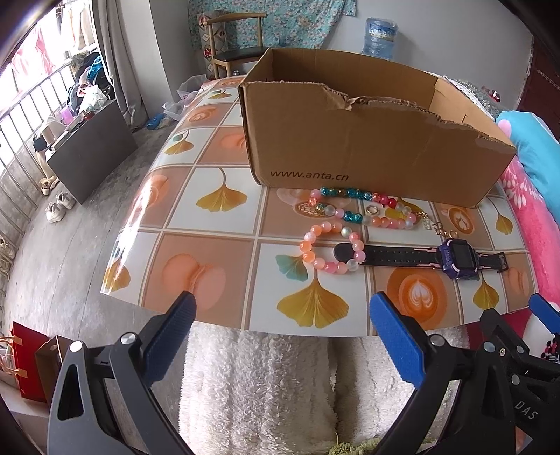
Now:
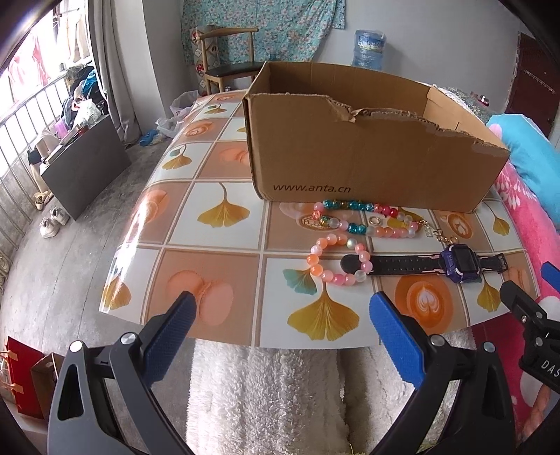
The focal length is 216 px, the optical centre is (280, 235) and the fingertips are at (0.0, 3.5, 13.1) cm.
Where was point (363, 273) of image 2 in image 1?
[355, 262]
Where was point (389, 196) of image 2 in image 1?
[387, 186]
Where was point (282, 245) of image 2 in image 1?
[277, 231]
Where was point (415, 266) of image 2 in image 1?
[410, 259]
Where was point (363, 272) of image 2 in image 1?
[356, 262]
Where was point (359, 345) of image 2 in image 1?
[349, 335]
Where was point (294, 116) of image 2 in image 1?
[288, 103]
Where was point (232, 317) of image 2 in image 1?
[224, 301]
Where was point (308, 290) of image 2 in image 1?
[299, 276]
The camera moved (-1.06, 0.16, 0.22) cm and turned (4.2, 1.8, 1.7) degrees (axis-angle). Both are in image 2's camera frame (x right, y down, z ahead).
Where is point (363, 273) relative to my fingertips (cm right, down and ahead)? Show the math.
In image 1: (355, 262)
Lens distortion: too large to triangulate
Depth by eye ≈ 16.1 cm
Right of the camera ≈ 6.6 cm
Down from the camera ≈ 3.0 cm
From the fingertips = (right, down, depth) - fingertips = (6.6, 3.0, 16.1) - (0.0, 3.5, 13.1) = (6.6, -0.5, 3.0) cm
Between the fingers? no
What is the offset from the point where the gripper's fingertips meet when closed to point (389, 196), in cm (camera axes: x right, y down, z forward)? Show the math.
In image 1: (387, 186)
Lens distortion: large, but it has little effect on this depth
Corrected for the turn = (387, 186) rotated by (-4.2, -1.8, -1.7) degrees = (376, 200)
Disparity in x = 376 - 389 = -13 px
Pixels from centre = 376 - 280 = 96 px
Depth = (focal length * move right - pixels from centre * move ahead) / disparity = (216 * (-1.06) - 96 * 0.22) / (-13) = (-228.96 - 21.12) / (-13) = -250.08 / (-13) = 19.2 cm
Right of the camera ≈ 10.8 cm
Down from the camera ≈ -3.9 cm
From the fingertips = (right, down, depth) - fingertips = (10.8, -3.9, 19.2) - (0.0, 3.5, 13.1) = (10.8, -7.4, 6.1) cm
Between the fingers? no
